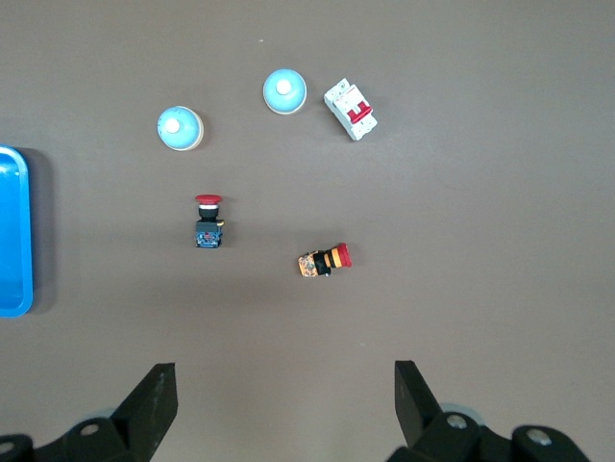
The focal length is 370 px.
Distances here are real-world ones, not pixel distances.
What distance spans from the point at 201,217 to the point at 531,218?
51.4 centimetres

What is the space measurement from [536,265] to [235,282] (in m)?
0.478

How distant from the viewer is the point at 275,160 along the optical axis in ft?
1.856

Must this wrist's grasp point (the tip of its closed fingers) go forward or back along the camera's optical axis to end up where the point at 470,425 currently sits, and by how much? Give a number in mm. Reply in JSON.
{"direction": "back", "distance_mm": 62}

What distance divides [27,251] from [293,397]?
47.4cm

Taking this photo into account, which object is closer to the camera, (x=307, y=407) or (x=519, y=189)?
(x=519, y=189)

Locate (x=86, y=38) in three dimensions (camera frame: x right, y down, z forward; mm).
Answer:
(-330, -286, 543)

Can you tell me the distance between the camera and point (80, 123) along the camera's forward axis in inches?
22.05

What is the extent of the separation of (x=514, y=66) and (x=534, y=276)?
0.322 metres

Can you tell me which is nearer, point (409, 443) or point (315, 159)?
point (409, 443)

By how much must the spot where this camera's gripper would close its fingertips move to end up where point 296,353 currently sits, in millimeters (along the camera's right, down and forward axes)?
(-11, 139, 445)

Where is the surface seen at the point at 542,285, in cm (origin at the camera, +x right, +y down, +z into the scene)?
(37.1, 8.4, 58.9)

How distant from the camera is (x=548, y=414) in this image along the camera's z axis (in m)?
0.620

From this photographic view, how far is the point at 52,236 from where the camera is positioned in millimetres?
585

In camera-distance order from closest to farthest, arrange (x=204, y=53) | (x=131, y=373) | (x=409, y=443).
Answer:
1. (x=409, y=443)
2. (x=204, y=53)
3. (x=131, y=373)

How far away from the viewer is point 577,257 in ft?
1.909

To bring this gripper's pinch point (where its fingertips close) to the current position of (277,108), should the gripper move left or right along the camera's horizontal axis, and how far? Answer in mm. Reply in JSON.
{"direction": "left", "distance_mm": 36}

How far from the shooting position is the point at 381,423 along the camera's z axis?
626mm

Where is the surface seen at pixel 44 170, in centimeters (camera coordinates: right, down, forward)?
(-41.1, -9.5, 57.0)

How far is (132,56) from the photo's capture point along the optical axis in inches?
21.49

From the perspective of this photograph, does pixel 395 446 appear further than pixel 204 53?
Yes

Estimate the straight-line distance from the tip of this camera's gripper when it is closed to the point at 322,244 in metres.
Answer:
0.422

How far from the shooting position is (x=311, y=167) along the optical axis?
567mm

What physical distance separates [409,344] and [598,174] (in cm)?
39.0

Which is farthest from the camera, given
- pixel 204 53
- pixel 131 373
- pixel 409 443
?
pixel 131 373

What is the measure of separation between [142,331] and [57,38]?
0.463 m

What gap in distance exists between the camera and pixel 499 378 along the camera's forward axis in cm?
61.2
